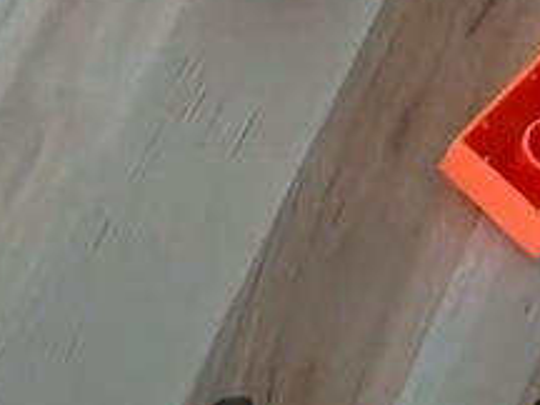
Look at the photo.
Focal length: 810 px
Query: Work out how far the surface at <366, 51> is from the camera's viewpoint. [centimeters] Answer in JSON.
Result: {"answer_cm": 20.4}
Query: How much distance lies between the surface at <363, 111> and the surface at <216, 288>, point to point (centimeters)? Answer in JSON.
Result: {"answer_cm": 5.6}
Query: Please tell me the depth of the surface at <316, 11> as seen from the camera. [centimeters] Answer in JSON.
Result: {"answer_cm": 20.7}
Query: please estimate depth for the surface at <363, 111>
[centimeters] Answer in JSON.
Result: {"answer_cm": 20.0}
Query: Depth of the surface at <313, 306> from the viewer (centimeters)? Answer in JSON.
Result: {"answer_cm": 18.7}
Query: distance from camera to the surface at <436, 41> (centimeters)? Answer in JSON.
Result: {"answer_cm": 20.5}
